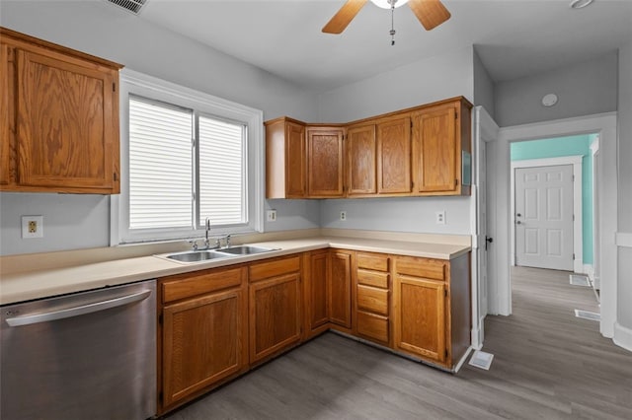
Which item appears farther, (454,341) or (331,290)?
(331,290)

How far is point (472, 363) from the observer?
2.47 m

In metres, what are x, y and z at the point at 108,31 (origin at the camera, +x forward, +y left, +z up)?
(2.15, 1.48, 1.28)

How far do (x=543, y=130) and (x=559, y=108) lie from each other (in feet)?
0.86

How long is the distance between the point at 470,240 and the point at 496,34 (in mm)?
1820

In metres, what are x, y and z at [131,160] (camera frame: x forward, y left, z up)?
(2.31, 1.41, 0.38)

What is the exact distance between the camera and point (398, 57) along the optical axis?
3.06m

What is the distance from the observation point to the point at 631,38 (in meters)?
2.70

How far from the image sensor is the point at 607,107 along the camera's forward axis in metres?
3.02

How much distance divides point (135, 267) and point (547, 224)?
6.74 metres

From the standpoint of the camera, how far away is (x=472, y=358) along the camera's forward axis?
2.56 m

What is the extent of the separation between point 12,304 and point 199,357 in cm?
103

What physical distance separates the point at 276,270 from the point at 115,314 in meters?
1.17

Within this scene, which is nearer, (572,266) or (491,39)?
(491,39)

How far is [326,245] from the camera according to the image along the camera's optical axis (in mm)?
2992

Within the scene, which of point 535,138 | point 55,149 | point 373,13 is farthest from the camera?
point 535,138

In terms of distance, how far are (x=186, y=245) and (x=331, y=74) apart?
2.42 metres

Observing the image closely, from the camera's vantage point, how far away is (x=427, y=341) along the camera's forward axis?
2404mm

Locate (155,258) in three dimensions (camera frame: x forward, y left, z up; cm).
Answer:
(215, 115, -35)

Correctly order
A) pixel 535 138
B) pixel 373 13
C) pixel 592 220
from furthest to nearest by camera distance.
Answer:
pixel 592 220 > pixel 535 138 > pixel 373 13

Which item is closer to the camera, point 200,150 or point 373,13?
point 373,13

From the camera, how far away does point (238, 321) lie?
2203 mm

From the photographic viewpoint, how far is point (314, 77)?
11.5 ft
